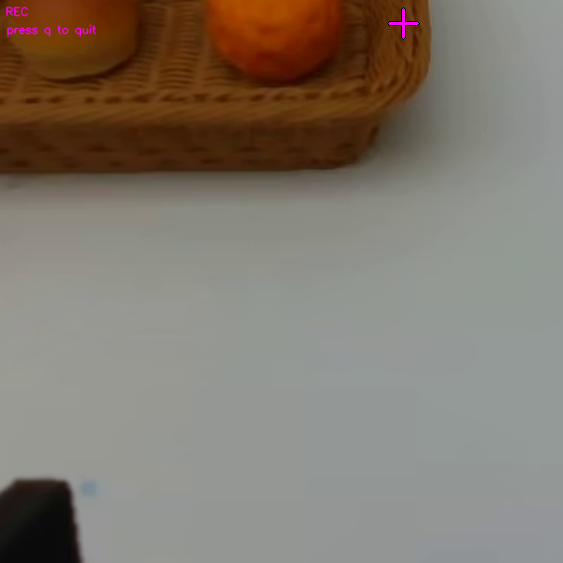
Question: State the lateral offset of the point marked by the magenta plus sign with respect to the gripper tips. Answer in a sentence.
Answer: Measured left/right from the fingertips, the point marked by the magenta plus sign sits 0.01 m left.

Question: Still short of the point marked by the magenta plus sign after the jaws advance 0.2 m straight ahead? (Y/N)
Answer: Y.

